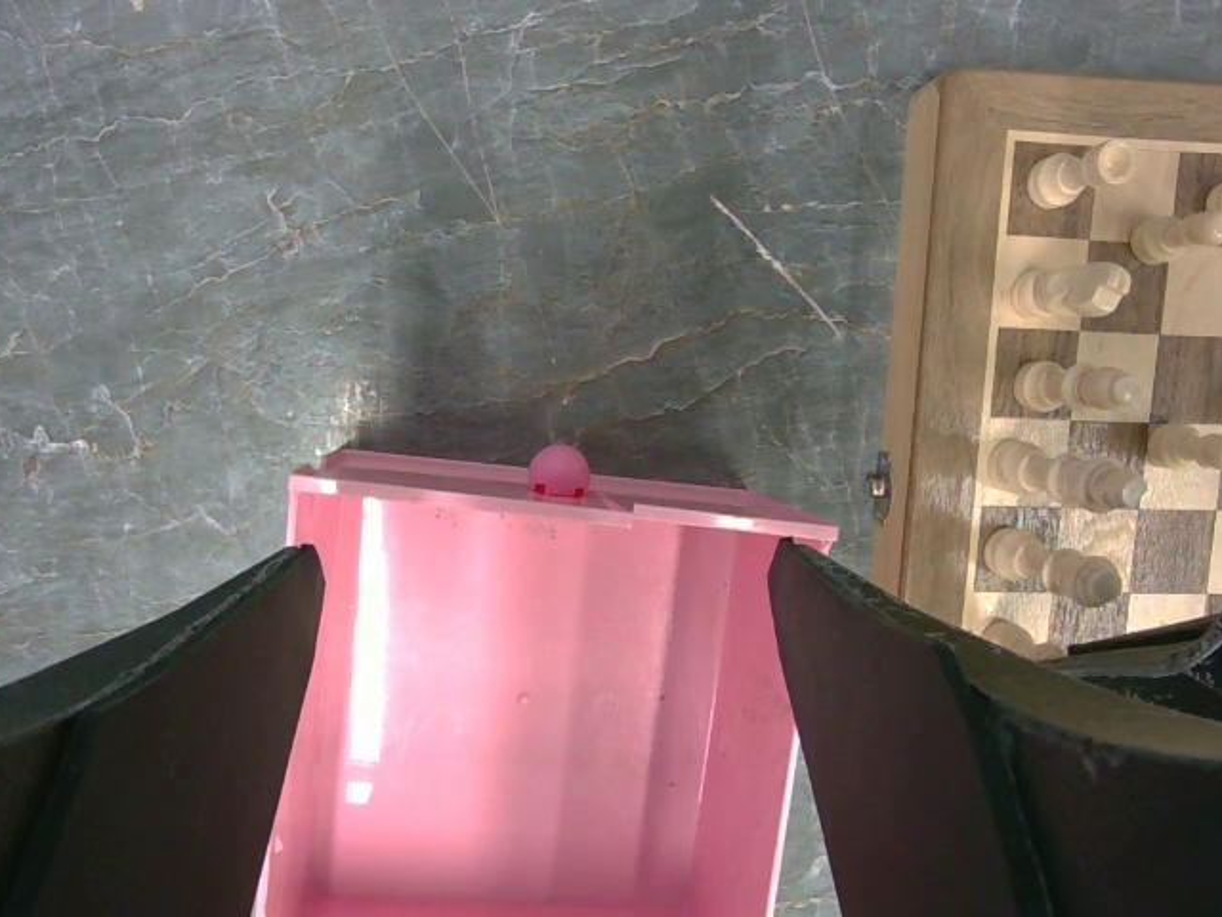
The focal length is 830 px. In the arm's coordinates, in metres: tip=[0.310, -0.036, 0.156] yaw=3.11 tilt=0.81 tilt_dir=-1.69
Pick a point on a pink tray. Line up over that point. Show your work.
Pink tray: at (545, 753)
Spot straight below the gripper: (524, 511)
Error right in the picture ≈ 0.011 m
Error up in the picture ≈ -0.099 m
Picture right, in the arm's axes = (cos(yaw), sin(yaw)) = (cos(3.11), sin(3.11)) = (-1.000, 0.032)
Picture up, in the arm's axes = (-sin(yaw), cos(yaw)) = (-0.032, -1.000)
Move = error right * picture right + error up * picture up = 0.011 * (-1.000, 0.032) + (-0.099) * (-0.032, -1.000) = (-0.008, 0.099) m
Target = tip + move = (0.310, -0.036) + (-0.008, 0.099) = (0.302, 0.063) m
Length of the move = sqrt((-0.008)^2 + 0.099^2) = 0.099 m
Lined up before moving (within 0.02 m)? 0.099 >= 0.02, so no
